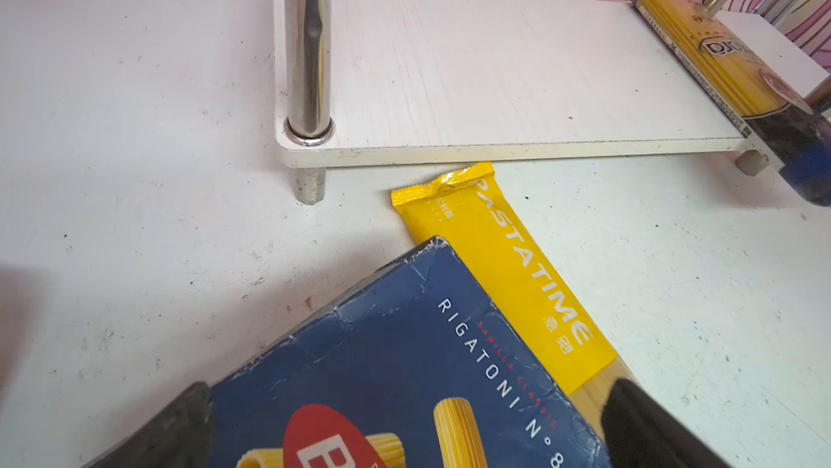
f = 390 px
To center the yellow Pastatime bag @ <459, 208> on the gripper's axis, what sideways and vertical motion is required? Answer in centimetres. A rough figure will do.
Right by 4 centimetres; down by 5 centimetres.

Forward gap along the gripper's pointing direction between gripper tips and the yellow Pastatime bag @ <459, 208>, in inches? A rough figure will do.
7 inches.

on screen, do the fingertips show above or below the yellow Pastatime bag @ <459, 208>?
Below.

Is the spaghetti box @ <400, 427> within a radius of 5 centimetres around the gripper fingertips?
No.

